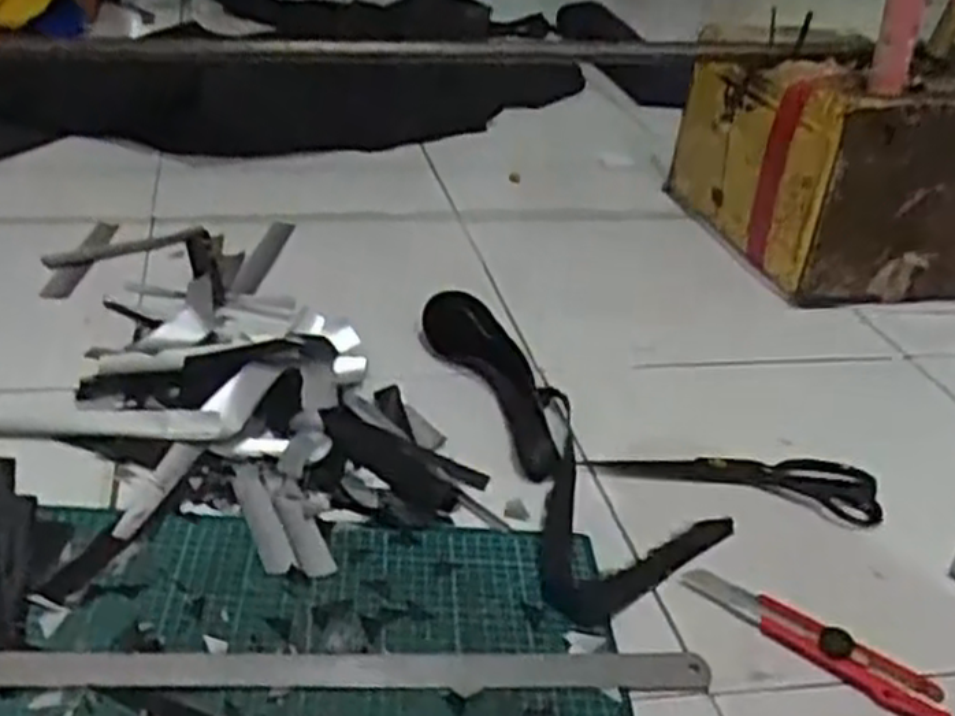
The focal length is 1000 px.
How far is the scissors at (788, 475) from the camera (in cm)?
85.1
